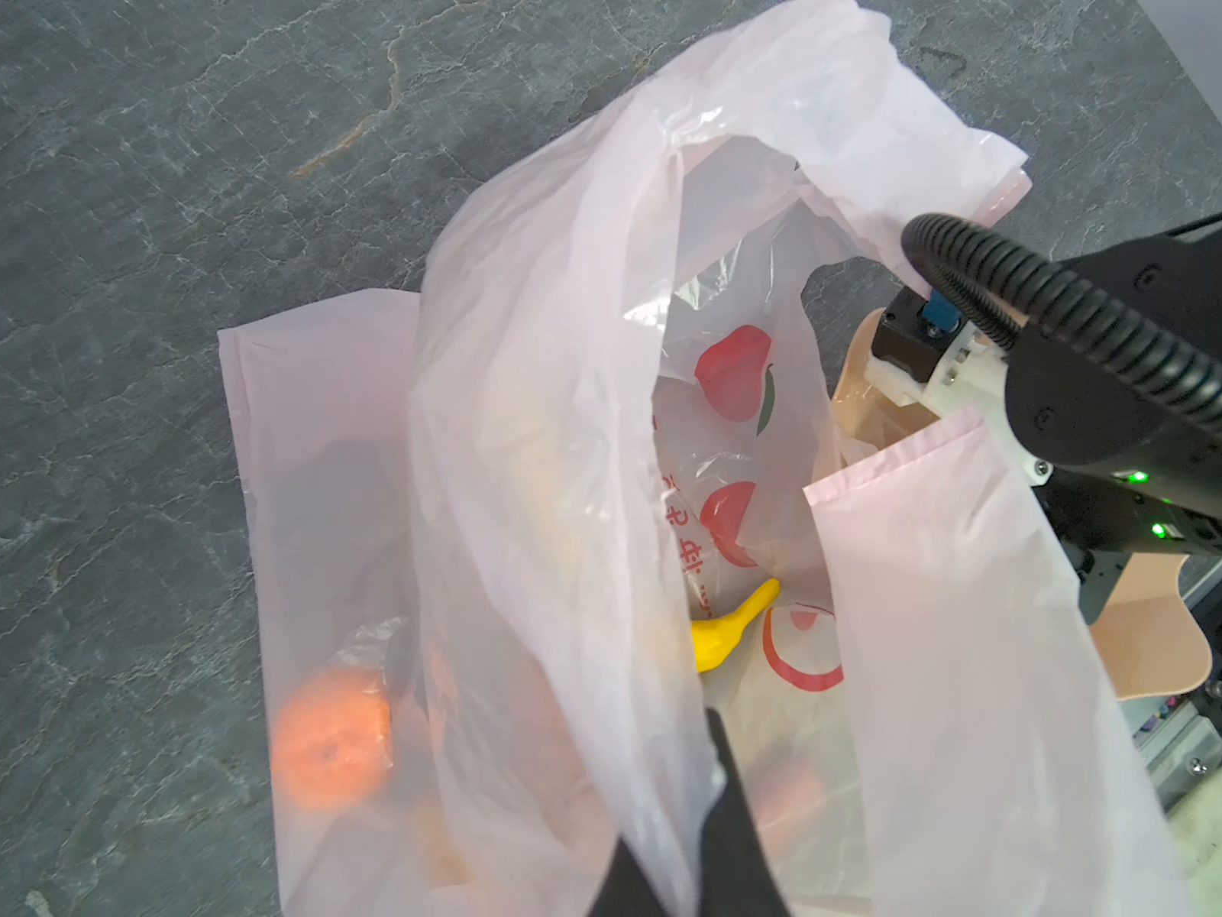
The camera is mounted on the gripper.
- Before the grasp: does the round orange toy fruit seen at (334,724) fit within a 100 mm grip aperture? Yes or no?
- yes
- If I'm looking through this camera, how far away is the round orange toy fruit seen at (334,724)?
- 265 mm
